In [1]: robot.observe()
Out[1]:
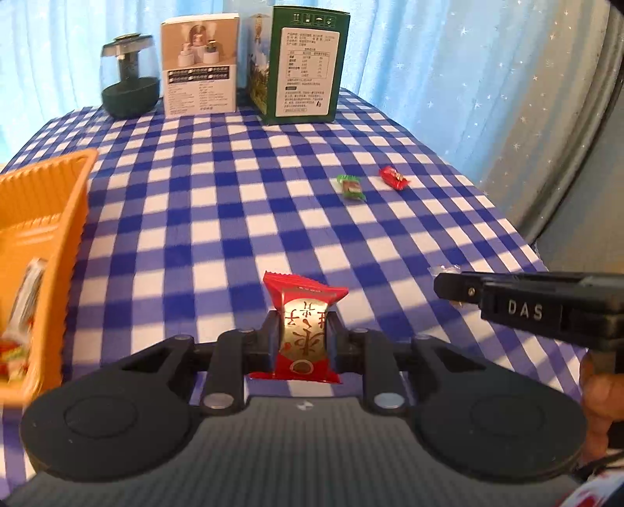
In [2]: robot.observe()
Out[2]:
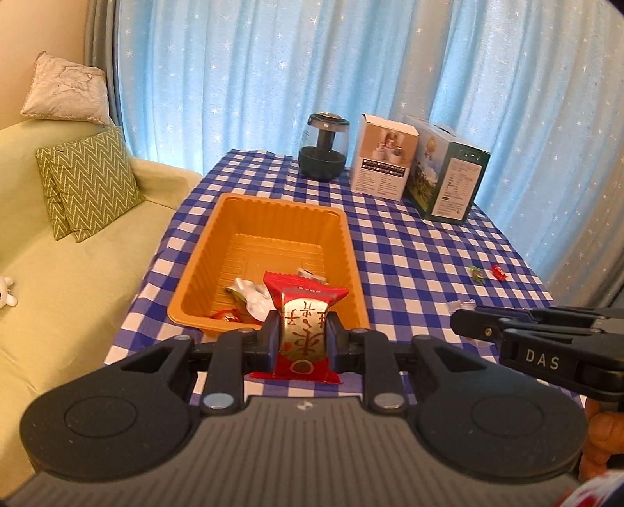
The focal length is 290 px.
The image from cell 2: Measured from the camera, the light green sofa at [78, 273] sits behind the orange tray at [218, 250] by 33.1 centimeters.
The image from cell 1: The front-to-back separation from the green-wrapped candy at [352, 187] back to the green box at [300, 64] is 5.5 centimeters.
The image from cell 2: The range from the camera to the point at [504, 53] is 58.5 centimeters.
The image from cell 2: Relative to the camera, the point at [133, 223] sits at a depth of 100.5 centimeters.
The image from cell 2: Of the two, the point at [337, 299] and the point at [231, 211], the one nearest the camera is the point at [337, 299].
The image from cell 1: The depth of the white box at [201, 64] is 40.4 centimeters.
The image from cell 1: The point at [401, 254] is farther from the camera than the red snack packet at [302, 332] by 14.5 centimeters.
